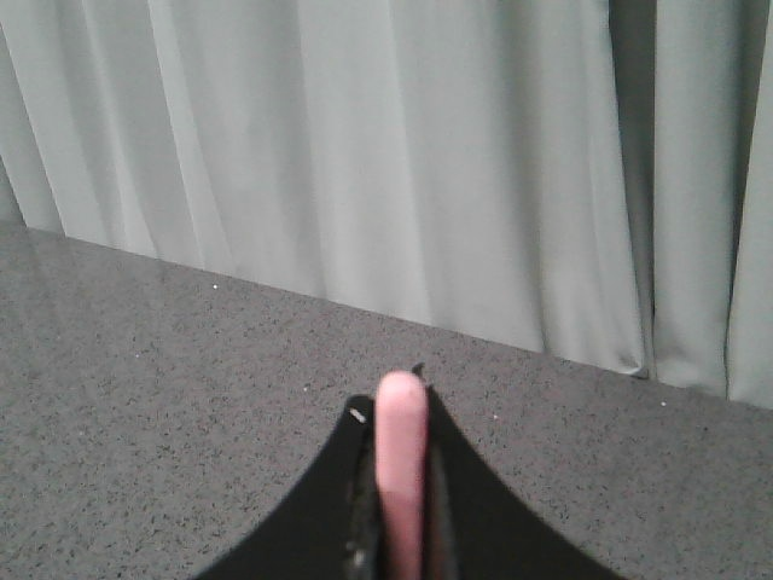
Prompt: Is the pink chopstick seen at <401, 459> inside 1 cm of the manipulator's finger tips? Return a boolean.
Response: false

